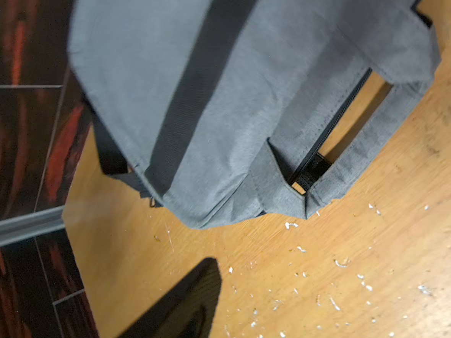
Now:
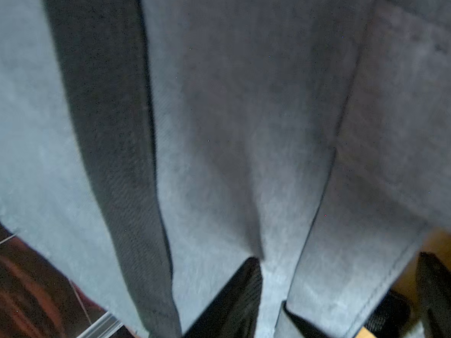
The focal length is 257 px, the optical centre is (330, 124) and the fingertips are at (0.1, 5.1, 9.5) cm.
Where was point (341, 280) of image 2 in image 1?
[311, 108]
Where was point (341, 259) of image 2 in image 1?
[316, 91]
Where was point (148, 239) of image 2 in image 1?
[211, 68]
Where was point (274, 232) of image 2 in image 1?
[290, 71]
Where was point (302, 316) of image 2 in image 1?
[276, 146]
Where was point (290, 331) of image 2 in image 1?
[266, 155]
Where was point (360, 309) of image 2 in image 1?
[314, 135]
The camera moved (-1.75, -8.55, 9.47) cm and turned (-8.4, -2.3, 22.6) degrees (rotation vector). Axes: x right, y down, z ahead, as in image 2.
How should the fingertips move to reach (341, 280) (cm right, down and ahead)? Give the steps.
Match in image 1: (311, 108)
Lens distortion: small
Without the rotation = (311, 108) rotated by (8.4, 2.3, -22.6) degrees = (309, 77)
Disparity in y = 77 - 280 = -203 px
Pixels from centre = 77 - 124 = -47 px
Depth = (focal length · move down - pixels from centre · move ahead) / disparity = (257 · (-8.55) - (-47) · 9.47) / (-203) = (-2197.35 - (-445.09)) / (-203) = -1752.26 / (-203) = 8.6 cm
Right of the camera ≈ 0.4 cm
Down from the camera ≈ 4.9 cm
From the fingertips = (right, down, depth) - fingertips = (0.4, 4.9, 8.6) - (0.1, 5.1, 9.5) = (0.3, -0.2, -0.9) cm
Between the fingers? yes
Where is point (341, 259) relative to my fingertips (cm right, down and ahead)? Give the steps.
Match in image 1: (316, 91)
Lens distortion: small
Without the rotation = (316, 91) rotated by (8.4, 2.3, -22.6) degrees = (306, 59)
Disparity in y = 59 - 259 = -200 px
Pixels from centre = 59 - 124 = -65 px
Depth = (focal length · move down - pixels from centre · move ahead) / disparity = (257 · (-8.55) - (-65) · 9.47) / (-200) = (-2197.35 - (-615.55)) / (-200) = -1581.8 / (-200) = 7.9 cm
Right of the camera ≈ 0.3 cm
Down from the camera ≈ 3.9 cm
From the fingertips = (right, down, depth) - fingertips = (0.3, 3.9, 7.9) - (0.1, 5.1, 9.5) = (0.2, -1.2, -1.6) cm
Between the fingers? no
